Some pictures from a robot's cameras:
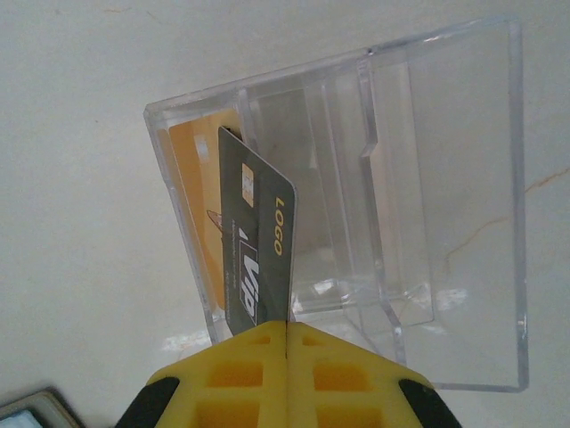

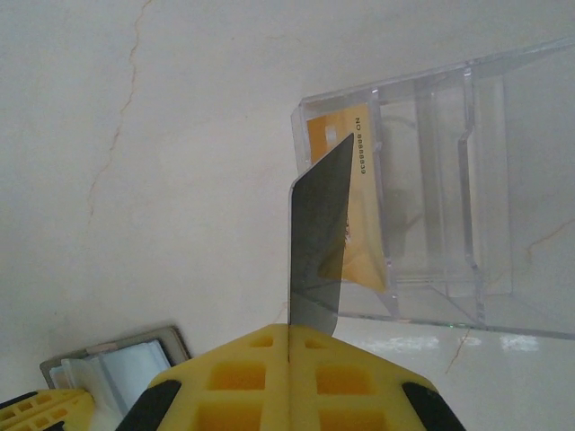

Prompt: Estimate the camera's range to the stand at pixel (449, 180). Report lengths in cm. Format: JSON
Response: {"answer_cm": 18.4}

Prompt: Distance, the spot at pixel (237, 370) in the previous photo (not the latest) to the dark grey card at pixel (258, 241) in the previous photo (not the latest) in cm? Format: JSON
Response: {"answer_cm": 4.2}

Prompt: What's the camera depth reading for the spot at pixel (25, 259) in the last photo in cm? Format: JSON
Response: {"answer_cm": 30.2}

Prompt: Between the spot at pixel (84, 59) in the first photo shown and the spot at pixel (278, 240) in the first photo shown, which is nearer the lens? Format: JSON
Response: {"answer": "spot at pixel (278, 240) in the first photo shown"}

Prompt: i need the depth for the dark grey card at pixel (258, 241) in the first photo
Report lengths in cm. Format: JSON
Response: {"answer_cm": 10.7}

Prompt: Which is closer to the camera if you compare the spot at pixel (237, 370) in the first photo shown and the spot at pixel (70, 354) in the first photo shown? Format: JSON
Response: {"answer": "spot at pixel (237, 370) in the first photo shown"}

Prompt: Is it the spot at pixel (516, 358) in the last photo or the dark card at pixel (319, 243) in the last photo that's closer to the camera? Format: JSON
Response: {"answer": "dark card at pixel (319, 243) in the last photo"}

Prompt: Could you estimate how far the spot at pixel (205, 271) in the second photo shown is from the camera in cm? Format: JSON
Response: {"answer_cm": 24.5}

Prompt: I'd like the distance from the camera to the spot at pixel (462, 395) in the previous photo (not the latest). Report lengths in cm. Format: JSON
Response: {"answer_cm": 17.7}

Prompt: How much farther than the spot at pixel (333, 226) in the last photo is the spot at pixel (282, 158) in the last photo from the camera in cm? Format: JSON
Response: {"answer_cm": 8.2}

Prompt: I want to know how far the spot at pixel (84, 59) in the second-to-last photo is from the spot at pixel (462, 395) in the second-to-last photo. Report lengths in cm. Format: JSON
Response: {"answer_cm": 24.0}

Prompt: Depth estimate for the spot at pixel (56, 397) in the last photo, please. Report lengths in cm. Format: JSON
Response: {"answer_cm": 28.1}

